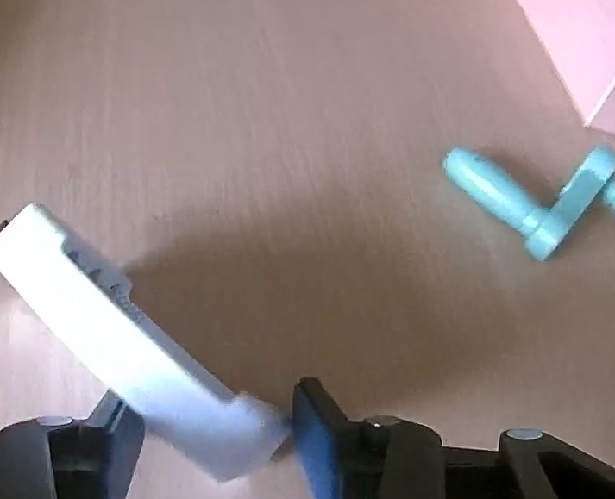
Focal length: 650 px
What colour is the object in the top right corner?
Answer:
The object in the top right corner is pink.
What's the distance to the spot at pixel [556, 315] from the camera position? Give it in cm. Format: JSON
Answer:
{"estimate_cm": 22.5}
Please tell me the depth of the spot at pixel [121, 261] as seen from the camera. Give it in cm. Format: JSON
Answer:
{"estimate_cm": 19.2}
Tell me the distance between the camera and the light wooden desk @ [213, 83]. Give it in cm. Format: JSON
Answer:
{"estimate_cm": 25.1}
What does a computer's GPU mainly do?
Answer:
Processes graphics and parallel calculations
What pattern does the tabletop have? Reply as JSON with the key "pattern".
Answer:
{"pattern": "fine wood grain"}
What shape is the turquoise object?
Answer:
It is shaped like a crank, with a rounded rod joined at an angle to a flat bar.
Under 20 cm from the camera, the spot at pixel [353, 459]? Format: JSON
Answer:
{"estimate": true}
